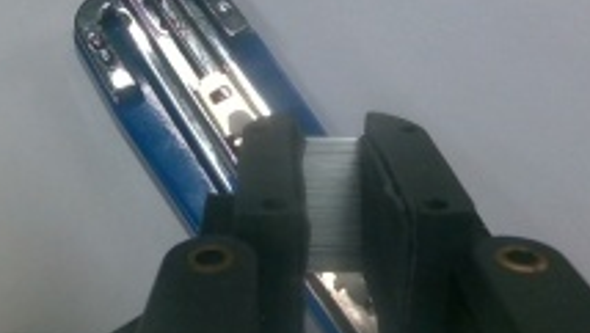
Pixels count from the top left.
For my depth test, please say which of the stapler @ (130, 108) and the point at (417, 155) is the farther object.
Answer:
The stapler @ (130, 108)
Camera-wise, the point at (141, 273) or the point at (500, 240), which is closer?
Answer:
The point at (500, 240)
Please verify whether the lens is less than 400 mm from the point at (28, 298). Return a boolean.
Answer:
True
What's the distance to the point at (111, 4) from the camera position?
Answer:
About 205 mm
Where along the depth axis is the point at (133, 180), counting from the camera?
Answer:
About 196 mm
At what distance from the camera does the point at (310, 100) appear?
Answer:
About 208 mm
